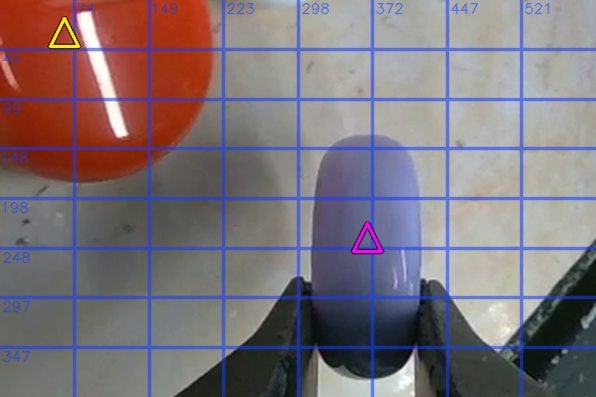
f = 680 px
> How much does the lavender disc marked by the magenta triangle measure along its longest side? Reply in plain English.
Maybe 1.8 inches.
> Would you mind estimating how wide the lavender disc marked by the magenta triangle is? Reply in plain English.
Around 0.8 inches, I'd say.
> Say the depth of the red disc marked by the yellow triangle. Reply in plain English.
It's roughly 4.1 inches from the lens.
